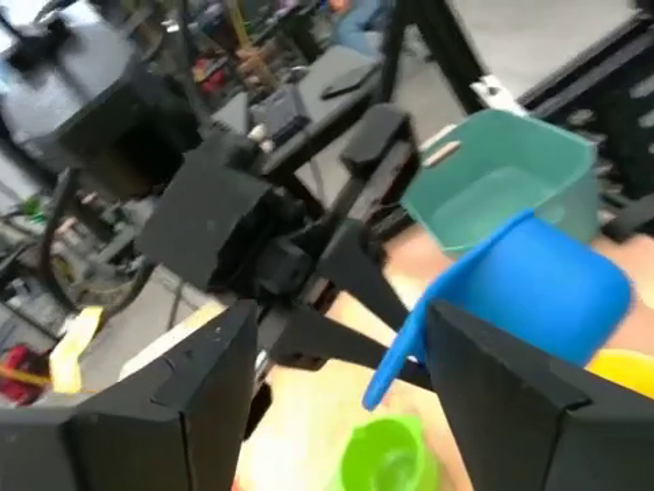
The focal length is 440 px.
Camera's view: is leftward or rightward the way to push the yellow cup at (x=631, y=368) so it ends up touching the green cup at (x=390, y=463)?
leftward

From the camera's view, which side of the yellow cup at (x=631, y=368), left or right, is farther from the gripper?
right

